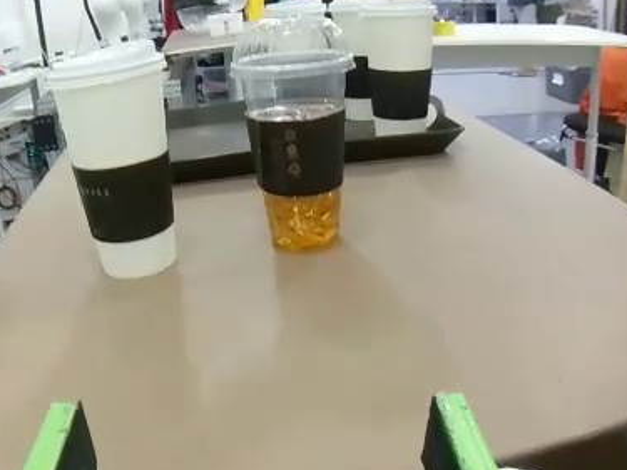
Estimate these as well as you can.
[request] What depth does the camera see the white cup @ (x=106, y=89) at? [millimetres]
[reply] 388 mm
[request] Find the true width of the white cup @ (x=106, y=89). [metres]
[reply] 0.068 m
